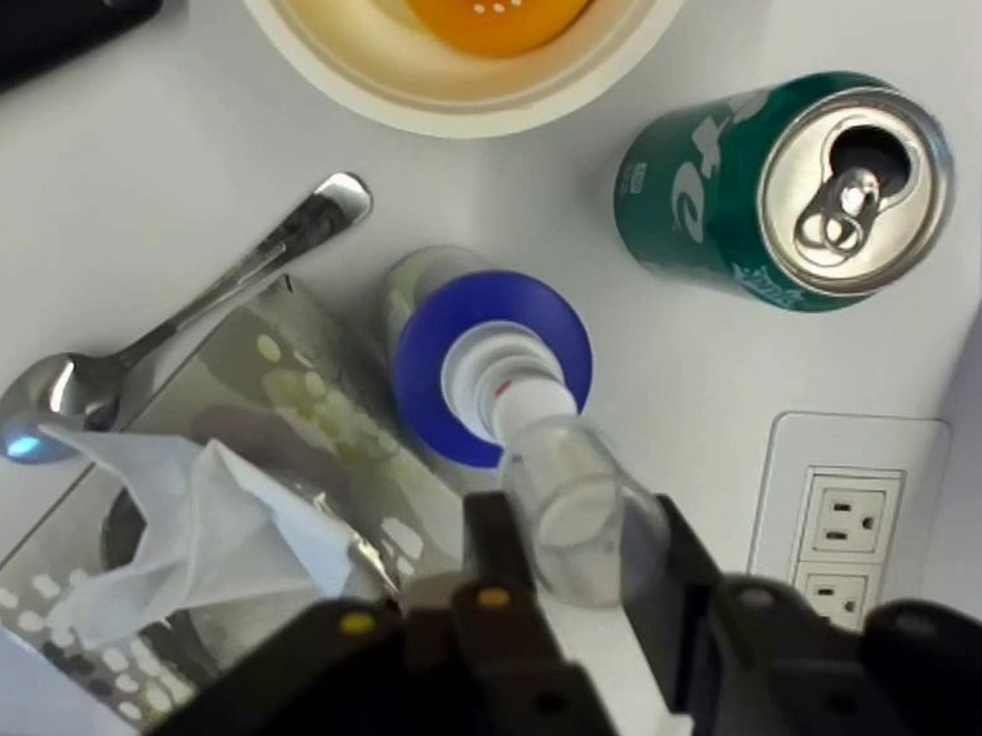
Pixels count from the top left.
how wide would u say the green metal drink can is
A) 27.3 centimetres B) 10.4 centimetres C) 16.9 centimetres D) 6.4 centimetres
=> D)
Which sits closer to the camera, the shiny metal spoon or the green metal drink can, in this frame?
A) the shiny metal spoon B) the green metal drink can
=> B)
